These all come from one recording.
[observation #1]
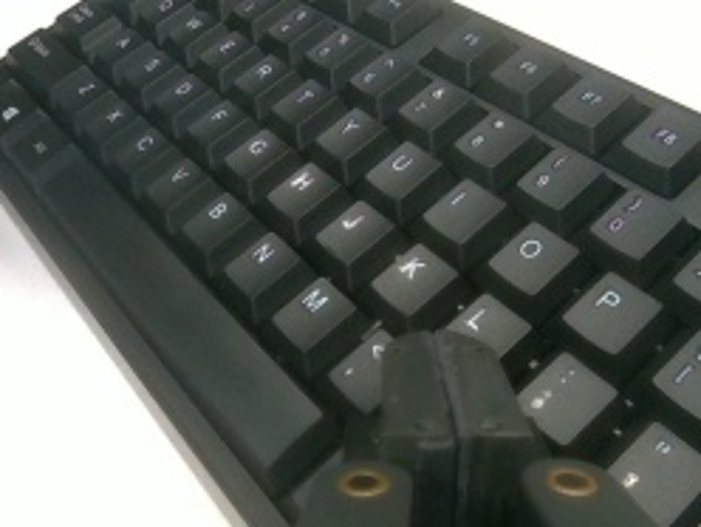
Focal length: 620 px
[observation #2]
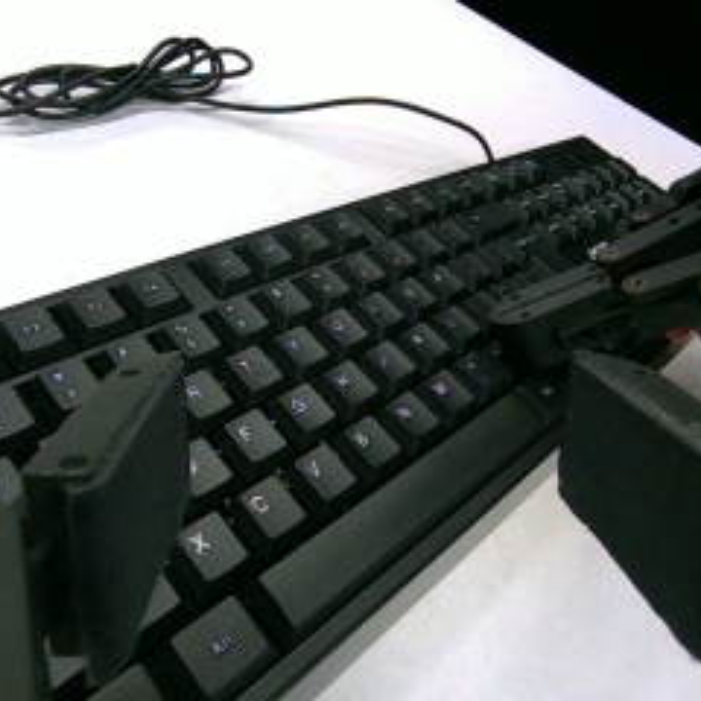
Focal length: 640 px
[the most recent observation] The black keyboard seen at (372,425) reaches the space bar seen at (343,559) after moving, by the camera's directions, 0.4in to the left, 1.2in down and 1.1in back.
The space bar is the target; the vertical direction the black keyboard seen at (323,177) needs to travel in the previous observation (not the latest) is down.
